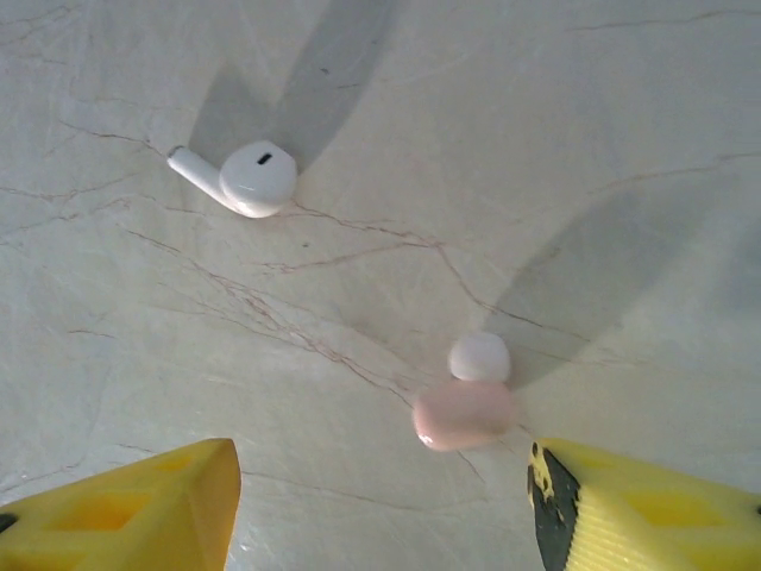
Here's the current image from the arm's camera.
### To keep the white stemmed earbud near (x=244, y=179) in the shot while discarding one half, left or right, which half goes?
Right.

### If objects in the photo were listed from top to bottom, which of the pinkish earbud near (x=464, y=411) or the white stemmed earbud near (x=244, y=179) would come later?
The pinkish earbud.

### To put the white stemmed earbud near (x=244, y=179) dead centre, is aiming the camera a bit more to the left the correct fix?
Yes.

